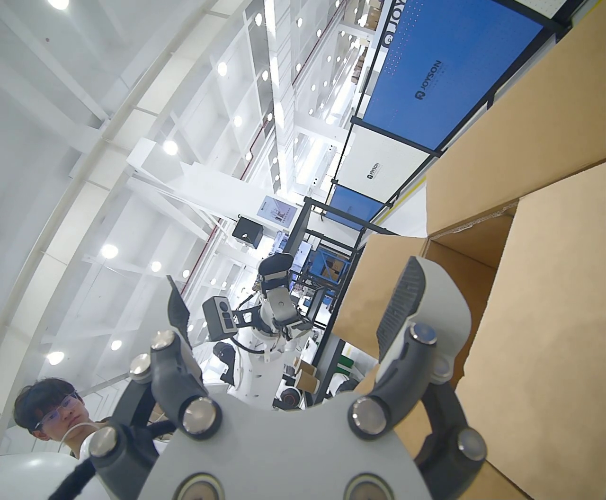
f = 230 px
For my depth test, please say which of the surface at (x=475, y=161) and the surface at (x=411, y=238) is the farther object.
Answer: surface at (x=411, y=238)
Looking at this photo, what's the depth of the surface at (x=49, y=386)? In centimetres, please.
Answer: 78.2
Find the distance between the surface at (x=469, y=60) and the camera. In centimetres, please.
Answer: 167.5
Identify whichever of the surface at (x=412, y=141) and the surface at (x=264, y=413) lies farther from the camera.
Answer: surface at (x=412, y=141)
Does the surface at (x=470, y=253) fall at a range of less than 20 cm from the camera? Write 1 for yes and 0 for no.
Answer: 0
